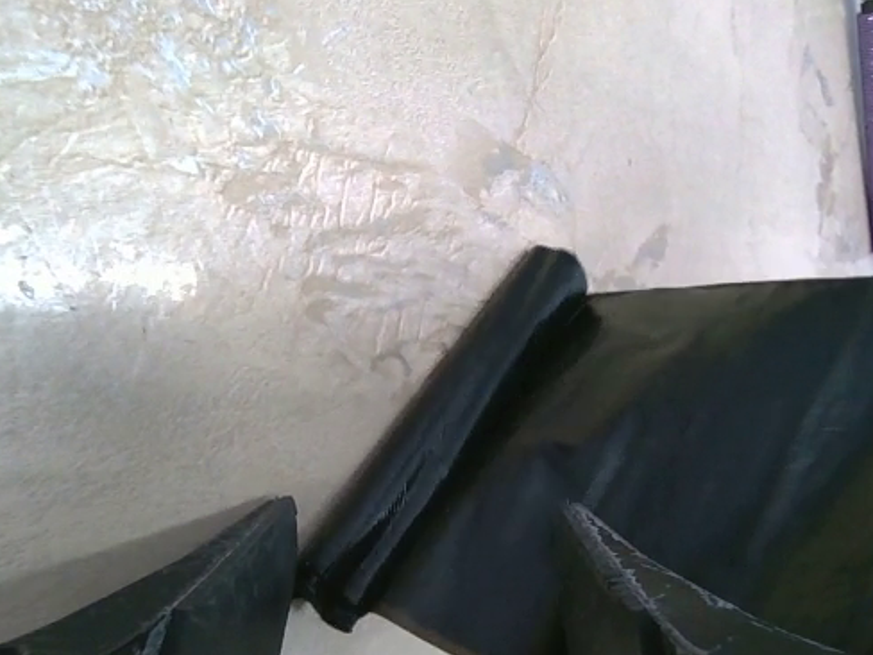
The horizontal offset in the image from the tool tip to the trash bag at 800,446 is 77 millimeters right.
